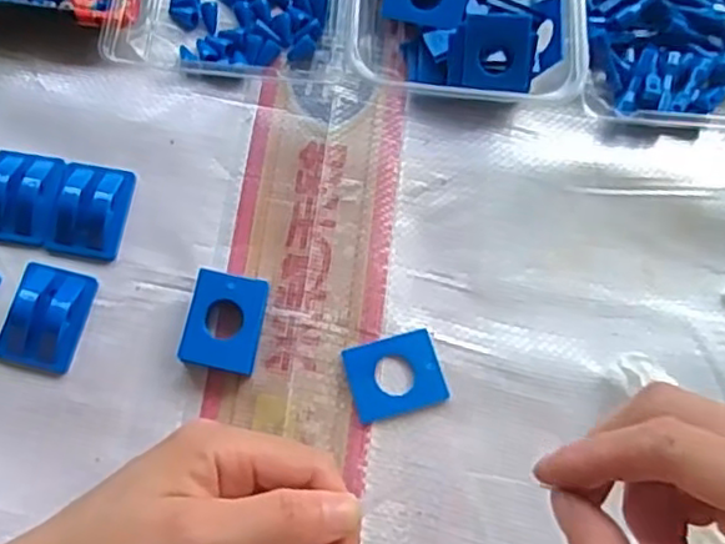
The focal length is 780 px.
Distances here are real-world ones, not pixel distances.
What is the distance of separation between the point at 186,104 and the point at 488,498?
22.9cm

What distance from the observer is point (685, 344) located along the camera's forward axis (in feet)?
1.234

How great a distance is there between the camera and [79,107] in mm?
375

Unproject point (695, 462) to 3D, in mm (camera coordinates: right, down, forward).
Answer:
(95, 52, 247)

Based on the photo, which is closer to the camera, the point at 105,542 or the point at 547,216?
the point at 105,542

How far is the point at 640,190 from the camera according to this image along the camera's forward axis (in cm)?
39.2

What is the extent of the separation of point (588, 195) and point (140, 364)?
0.740 feet

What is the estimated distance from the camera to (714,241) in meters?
0.390

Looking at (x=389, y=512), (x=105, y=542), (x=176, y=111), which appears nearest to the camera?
(x=105, y=542)

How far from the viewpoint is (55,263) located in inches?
13.91

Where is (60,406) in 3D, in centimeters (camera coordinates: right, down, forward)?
(-13.2, 5.6, 33.8)

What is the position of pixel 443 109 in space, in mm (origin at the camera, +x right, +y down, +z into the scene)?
(41, -86, 398)

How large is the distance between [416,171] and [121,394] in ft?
0.567

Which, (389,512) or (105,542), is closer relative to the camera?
(105,542)

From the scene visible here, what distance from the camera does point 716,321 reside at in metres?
0.381

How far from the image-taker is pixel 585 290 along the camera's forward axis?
37.9 cm

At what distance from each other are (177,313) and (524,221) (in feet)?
0.557

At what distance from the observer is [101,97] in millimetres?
377

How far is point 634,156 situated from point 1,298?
0.314 m

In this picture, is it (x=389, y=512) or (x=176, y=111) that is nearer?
(x=389, y=512)

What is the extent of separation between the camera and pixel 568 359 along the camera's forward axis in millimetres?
369

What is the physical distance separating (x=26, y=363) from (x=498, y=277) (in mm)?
217

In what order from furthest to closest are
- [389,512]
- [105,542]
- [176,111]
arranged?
[176,111]
[389,512]
[105,542]
